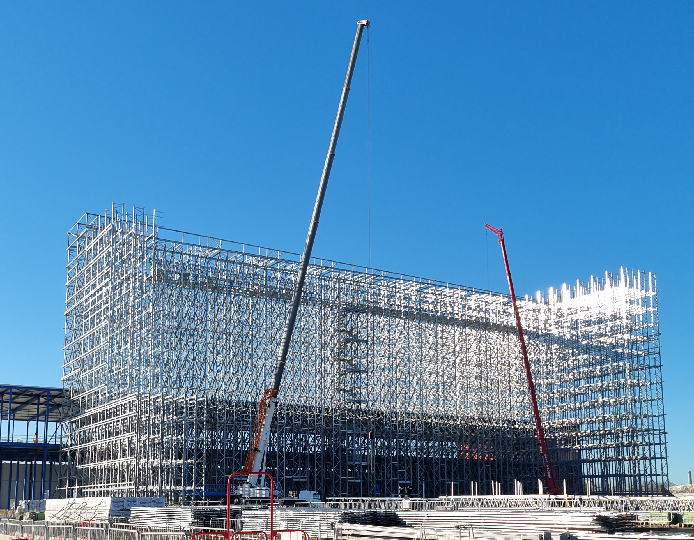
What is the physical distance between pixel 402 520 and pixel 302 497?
16778 millimetres

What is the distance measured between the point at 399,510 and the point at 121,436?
2358 cm

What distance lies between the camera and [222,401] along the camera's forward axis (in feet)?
196

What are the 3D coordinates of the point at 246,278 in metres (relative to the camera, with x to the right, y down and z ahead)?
(-7.83, 0.67, 64.15)

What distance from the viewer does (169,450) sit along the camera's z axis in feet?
186

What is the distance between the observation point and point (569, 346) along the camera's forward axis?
7810 centimetres

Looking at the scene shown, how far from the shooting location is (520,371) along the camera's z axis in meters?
77.8

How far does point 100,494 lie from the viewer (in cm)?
6101

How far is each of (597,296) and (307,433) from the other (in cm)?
3228

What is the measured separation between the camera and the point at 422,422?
230 ft

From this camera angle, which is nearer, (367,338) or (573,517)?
(573,517)

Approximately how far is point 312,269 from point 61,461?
26.5 m

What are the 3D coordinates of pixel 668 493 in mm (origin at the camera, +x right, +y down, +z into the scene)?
(28121, 19523, 71641)

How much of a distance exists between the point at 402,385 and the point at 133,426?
23635mm

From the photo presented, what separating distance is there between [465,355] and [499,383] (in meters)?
4.59

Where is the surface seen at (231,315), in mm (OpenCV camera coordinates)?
(-8837, 3502, 62864)

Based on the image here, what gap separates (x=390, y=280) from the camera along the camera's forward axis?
70068 millimetres

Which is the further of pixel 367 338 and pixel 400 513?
pixel 367 338

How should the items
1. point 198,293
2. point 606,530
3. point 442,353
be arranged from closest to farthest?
1. point 606,530
2. point 198,293
3. point 442,353

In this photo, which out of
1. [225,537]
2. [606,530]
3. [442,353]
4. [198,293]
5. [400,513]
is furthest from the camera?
[442,353]

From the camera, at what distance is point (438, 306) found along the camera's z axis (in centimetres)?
7302

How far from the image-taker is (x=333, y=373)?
6652 cm
